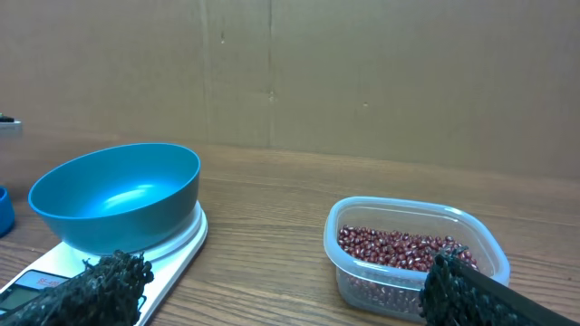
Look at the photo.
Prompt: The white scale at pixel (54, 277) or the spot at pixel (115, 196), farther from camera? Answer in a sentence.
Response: That's the spot at pixel (115, 196).

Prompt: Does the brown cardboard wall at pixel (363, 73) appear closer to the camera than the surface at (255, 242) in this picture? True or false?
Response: false

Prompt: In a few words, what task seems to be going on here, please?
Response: Weighing out dried beans

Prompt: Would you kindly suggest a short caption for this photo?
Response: Kitchen scale and beans on a wooden table

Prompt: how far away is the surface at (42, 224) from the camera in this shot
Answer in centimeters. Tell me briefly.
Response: Roughly 40.1 cm.

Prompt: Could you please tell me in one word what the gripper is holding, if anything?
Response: Nothing

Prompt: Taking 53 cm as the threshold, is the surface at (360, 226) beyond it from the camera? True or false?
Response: false

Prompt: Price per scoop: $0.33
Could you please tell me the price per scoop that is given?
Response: $0.33 per scoop

